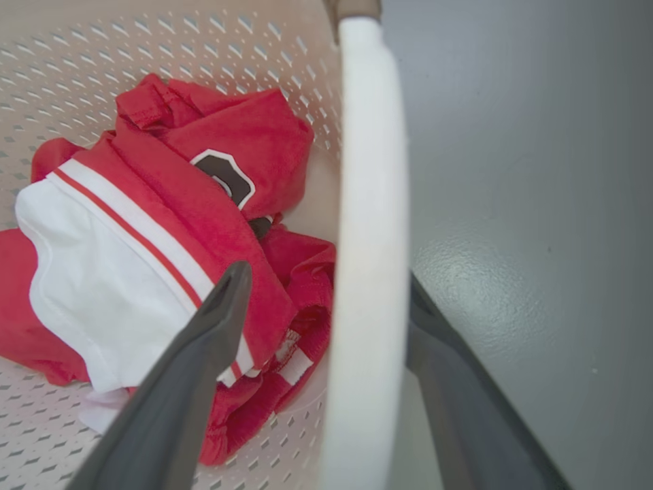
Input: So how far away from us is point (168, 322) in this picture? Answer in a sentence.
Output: It's roughly 14.3 centimeters from the lens.
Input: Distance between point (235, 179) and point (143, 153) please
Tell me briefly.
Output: About 4.8 centimeters.
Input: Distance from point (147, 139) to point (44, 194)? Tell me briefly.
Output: Estimated: 6.2 centimeters.
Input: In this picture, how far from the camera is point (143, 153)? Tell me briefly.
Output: Close to 16.2 centimeters.
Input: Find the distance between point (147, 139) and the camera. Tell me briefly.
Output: Approximately 16.6 centimeters.
